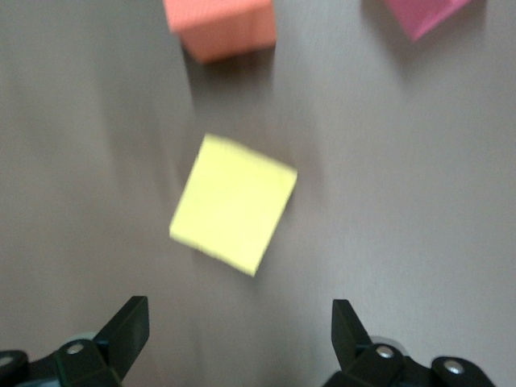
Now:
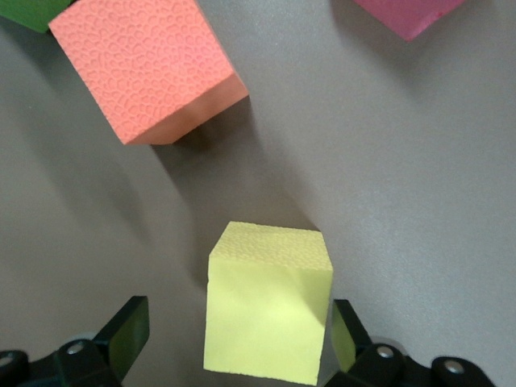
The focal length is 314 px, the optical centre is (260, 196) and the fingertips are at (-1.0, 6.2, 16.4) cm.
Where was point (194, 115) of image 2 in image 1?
[235, 35]
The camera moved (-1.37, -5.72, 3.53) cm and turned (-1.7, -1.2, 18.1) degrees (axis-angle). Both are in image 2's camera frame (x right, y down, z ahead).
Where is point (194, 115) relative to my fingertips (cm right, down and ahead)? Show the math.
In image 1: (235, 35)
Lens distortion: small
Without the rotation = (235, 35) rotated by (1.7, 1.2, -18.1) degrees = (190, 39)
Disparity in y = 39 - 115 = -76 px
Pixels from centre = 39 - 196 = -157 px
Depth = (focal length · move down - pixels from centre · move ahead) / disparity = (314 · (-5.72) - (-157) · 3.53) / (-76) = (-1796.08 - (-554.21)) / (-76) = -1241.87 / (-76) = 16.3 cm
Right of the camera = (x - centre x) · depth / focal length = (194 - 260) · 16.3 / 314 = -3.4 cm
Down from the camera = (y - centre y) · depth / focal length = (115 - 196) · 16.3 / 314 = -4.2 cm
Offset = (right, down, depth) - fingertips = (-3.4, -4.2, 16.3) - (-1.0, 6.2, 16.4) = (-2.4, -10.4, -0.1) cm
Would closing now pinch that exact spot? no
